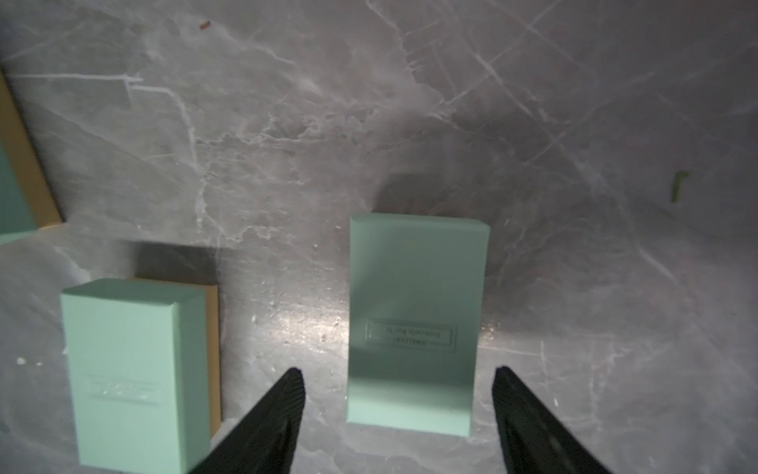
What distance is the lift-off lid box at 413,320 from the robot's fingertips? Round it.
About 2 cm.
